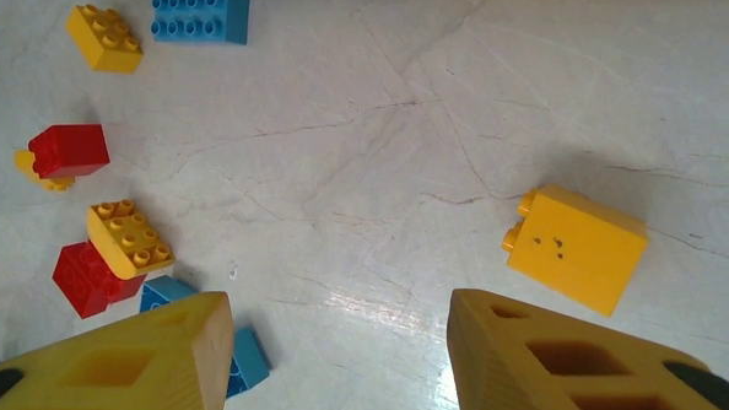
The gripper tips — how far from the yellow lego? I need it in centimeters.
About 11.9 cm straight-line.
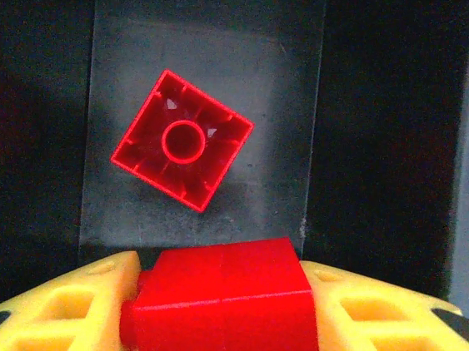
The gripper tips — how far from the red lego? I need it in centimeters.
About 2.6 cm straight-line.
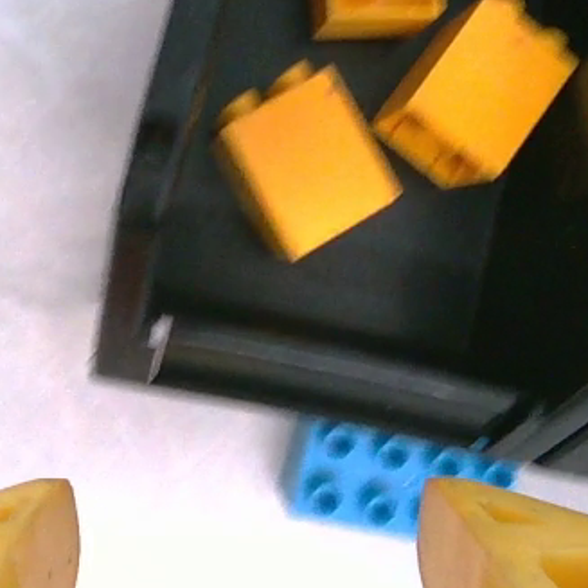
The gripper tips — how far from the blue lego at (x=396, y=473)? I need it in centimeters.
About 11.6 cm straight-line.
